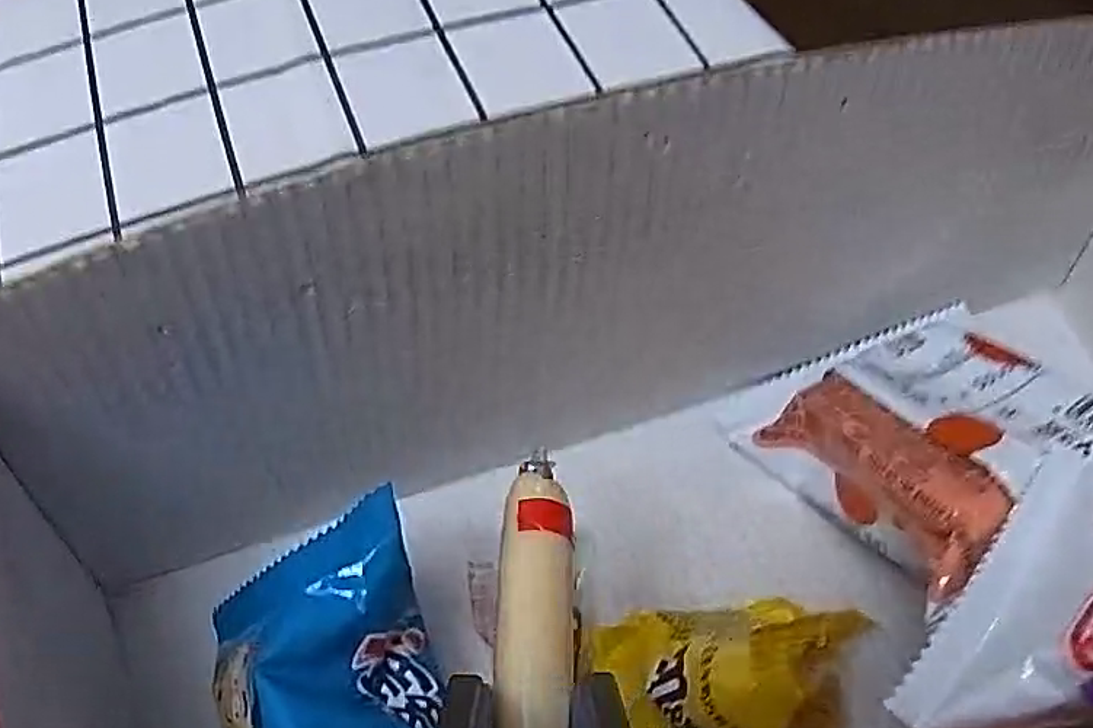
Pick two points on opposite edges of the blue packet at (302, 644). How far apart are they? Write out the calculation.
True size ≈ 4.1 cm
Edge pixels: (216, 667), (420, 615)
Size in pixels = √((420 - 216)² + (667 - 615)²) = 211 px
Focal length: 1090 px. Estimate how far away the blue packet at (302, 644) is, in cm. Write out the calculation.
Distance = focal length × true size / size in pixels = 1090 × 4.1 / 211 = 21.2 cm
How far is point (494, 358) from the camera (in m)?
0.226
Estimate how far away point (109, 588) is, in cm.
24.2
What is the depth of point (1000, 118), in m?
0.219
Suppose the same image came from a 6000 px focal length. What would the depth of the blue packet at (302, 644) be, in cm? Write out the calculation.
Distance = focal length × true size / size in pixels = 6000 × 4.1 / 211 = 116.6 cm
